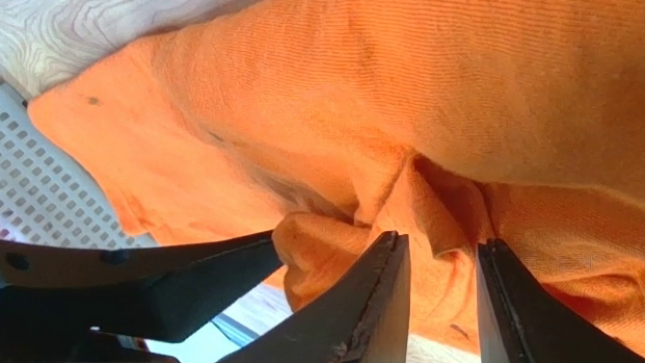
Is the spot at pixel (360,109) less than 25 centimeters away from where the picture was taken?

Yes.

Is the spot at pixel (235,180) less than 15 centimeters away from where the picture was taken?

No.

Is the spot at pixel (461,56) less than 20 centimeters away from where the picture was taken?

Yes.

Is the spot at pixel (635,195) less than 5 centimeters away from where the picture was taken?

No.

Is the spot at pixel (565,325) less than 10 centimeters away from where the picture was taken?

Yes.

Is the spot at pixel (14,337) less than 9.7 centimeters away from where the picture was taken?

No.

